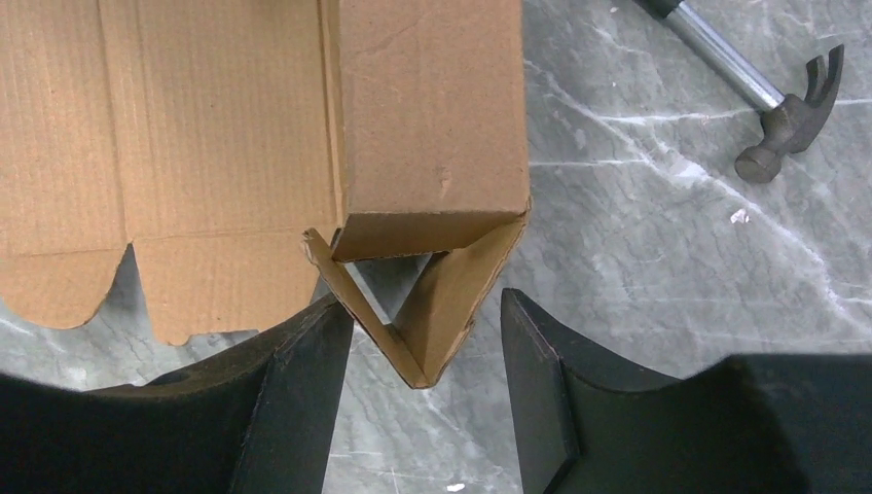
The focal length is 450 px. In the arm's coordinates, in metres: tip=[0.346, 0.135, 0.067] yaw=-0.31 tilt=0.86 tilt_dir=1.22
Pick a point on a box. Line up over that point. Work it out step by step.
Box: at (231, 128)
Spot straight below the gripper: (427, 300)
Gap right in the image ≈ -0.086 m
Gap up in the image ≈ 0.070 m
Image right, in the arm's axes = (cos(yaw), sin(yaw)) = (cos(-0.31), sin(-0.31)) = (0.952, -0.305)
Image up, in the arm's axes = (-sin(yaw), cos(yaw)) = (0.305, 0.952)
Move = gap right × image right + gap up × image up = -0.086 × (0.952, -0.305) + 0.070 × (0.305, 0.952) = (-0.061, 0.093) m
New position = tip + move = (0.346, 0.135) + (-0.061, 0.093) = (0.285, 0.228) m
Length of the move = √((-0.061)² + 0.093²) = 0.111 m
Lined up before moving (within 0.02 m)? 0.111 ≥ 0.02, so no
